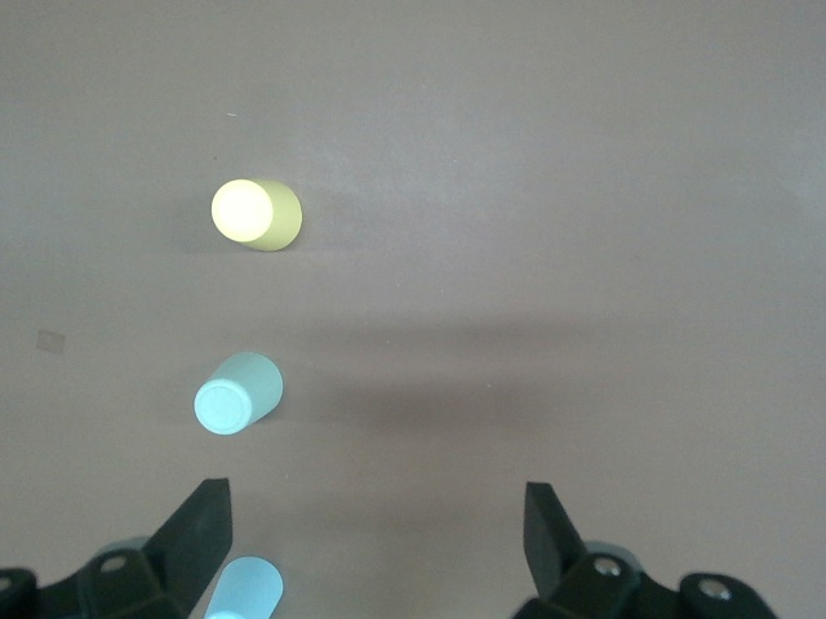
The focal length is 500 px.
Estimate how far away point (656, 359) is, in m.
0.560
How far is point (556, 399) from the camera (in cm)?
56.5
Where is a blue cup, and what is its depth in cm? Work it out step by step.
Position in the image: (245, 387)
Edge pixels: (206, 427), (271, 362)
Size in pixels = √((271 − 206)² + (427 − 362)²) = 92 px
Actual size ≈ 9.7 cm
Distance from the camera = focal length × actual size ÷ size in pixels = 500 × 9.7 ÷ 92 = 52.7 cm
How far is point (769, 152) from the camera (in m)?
0.530
